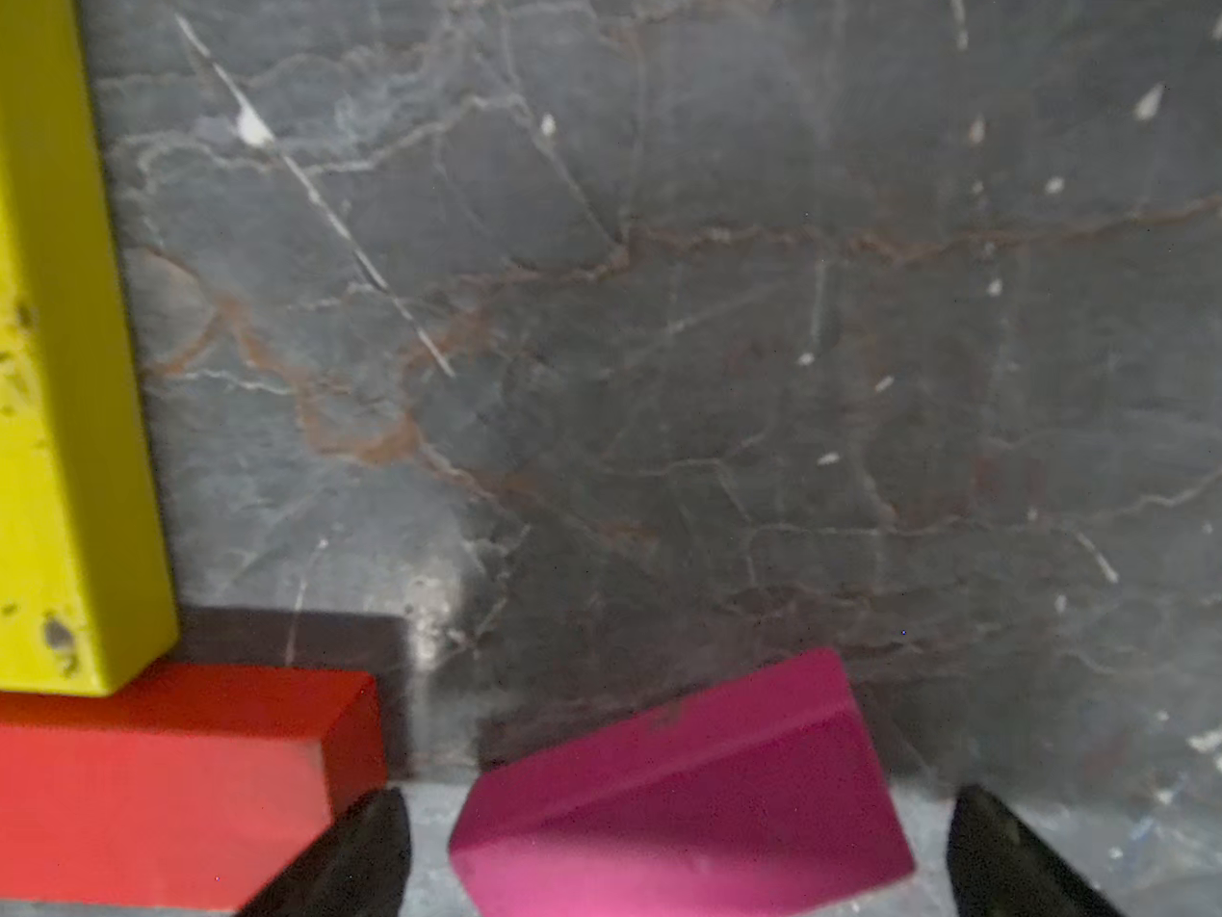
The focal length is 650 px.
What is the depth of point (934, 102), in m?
0.075
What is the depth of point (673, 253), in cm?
8.0
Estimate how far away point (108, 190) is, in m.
0.078
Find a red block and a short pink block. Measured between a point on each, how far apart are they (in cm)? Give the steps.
Red block: pixel (154, 797), depth ≈ 8.6 cm
Short pink block: pixel (680, 828), depth ≈ 8.5 cm
Difference across the image ≈ 7.0 cm
Depth difference = 8.6 - 8.5 = 0.1 cm
Distance = sqrt(difference across the image^2 + depth difference^2) = sqrt(7.0^2 + 0.1^2) = 7.0 cm
